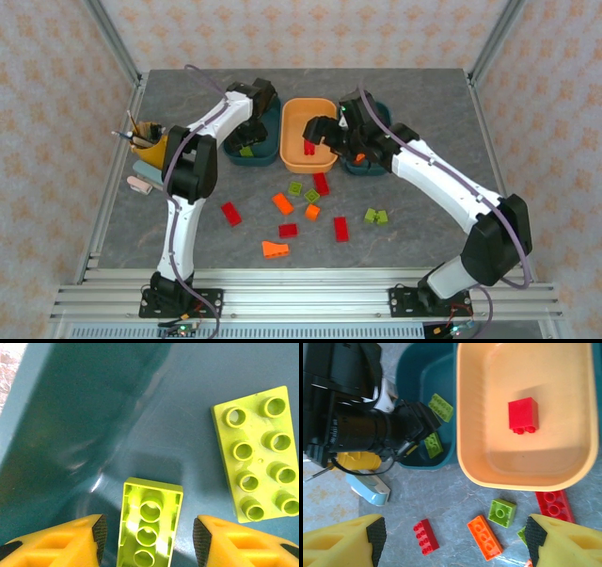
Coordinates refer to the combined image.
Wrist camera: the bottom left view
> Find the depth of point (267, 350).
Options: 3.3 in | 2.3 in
3.3 in
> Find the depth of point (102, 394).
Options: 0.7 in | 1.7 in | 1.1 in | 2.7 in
2.7 in
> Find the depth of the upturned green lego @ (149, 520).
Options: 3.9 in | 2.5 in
3.9 in
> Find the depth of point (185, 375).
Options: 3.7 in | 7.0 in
3.7 in
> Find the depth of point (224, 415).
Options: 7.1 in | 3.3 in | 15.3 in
3.3 in
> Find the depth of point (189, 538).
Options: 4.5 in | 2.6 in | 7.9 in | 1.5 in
4.5 in
